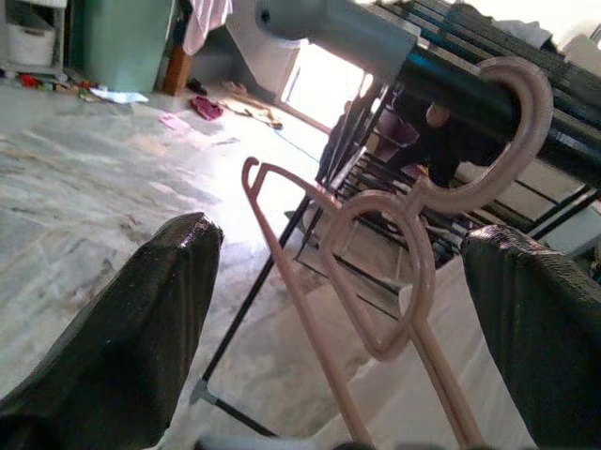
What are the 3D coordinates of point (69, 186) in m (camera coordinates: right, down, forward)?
(-0.757, -0.122, 1.259)

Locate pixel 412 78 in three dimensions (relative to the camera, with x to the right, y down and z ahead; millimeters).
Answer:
(47, -59, 156)

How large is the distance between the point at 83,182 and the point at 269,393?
93.6 cm

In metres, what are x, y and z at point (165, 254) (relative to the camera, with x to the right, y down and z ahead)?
(-0.026, 0.006, 0.074)

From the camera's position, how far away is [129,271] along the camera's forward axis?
7.1 cm

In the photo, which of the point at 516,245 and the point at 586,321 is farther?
the point at 516,245

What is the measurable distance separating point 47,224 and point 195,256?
4.046 feet

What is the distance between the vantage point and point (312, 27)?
0.144 m

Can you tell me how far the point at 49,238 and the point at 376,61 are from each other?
3.822 feet

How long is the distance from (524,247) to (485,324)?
22 mm

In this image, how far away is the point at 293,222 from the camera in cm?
78.8

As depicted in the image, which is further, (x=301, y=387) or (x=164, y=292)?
(x=301, y=387)

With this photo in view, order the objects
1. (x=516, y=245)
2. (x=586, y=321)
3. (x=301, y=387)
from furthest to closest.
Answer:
1. (x=301, y=387)
2. (x=516, y=245)
3. (x=586, y=321)

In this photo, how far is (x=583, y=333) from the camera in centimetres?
6.2

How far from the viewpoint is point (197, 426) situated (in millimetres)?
828

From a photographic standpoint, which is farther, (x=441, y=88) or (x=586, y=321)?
(x=441, y=88)

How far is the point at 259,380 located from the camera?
974mm

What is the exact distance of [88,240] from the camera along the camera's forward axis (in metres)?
1.109

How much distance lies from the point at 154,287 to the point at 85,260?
1142mm

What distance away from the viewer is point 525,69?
0.150 metres

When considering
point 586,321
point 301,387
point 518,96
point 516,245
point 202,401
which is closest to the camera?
point 586,321

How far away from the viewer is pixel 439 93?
0.516 feet

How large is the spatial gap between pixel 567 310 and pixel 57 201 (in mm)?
1373
